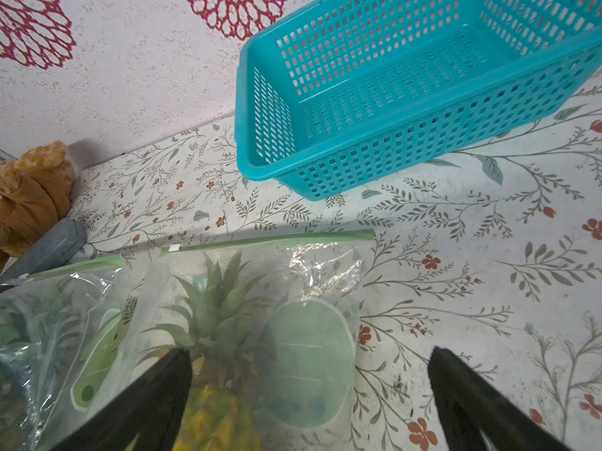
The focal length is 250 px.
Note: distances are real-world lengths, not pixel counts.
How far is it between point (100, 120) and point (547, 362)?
0.810 metres

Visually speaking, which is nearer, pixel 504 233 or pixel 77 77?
pixel 504 233

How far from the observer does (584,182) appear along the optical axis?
0.214 m

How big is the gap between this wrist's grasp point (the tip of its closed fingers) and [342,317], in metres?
0.161

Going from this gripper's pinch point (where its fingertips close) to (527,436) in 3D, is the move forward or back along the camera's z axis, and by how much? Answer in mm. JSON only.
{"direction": "back", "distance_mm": 38}

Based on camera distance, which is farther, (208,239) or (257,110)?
(208,239)

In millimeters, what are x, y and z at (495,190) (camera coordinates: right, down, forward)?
(193, -32, 241)

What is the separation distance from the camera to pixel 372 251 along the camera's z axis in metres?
0.266

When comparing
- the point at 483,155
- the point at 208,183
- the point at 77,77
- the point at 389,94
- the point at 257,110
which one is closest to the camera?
the point at 483,155

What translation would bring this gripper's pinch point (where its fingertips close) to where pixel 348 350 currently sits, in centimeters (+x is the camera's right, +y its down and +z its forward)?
(4.0, 5.9, 13.7)

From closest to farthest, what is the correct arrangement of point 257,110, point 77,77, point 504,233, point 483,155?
1. point 504,233
2. point 483,155
3. point 257,110
4. point 77,77

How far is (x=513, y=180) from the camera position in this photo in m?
0.238

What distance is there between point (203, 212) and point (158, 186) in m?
0.152

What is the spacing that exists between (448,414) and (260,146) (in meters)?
0.260

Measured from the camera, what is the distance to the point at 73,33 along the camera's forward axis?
43.7cm

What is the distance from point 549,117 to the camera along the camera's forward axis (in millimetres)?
250

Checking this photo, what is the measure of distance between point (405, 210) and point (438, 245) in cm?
5.0

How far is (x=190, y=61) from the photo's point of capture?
47.0cm

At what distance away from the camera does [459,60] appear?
1.088 ft

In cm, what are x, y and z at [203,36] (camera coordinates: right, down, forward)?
(-16.7, -30.2, 43.4)

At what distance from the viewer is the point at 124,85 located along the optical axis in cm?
51.2

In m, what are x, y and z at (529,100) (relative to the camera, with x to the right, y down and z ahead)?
(0.206, -0.105, 0.217)

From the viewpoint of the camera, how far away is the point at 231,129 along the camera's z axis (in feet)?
1.571

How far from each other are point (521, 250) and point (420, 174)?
0.116m

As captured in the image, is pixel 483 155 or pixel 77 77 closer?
pixel 483 155

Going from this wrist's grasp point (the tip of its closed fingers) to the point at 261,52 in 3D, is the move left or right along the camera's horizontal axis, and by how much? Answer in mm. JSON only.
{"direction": "left", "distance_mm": 61}

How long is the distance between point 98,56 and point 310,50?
1.305 ft
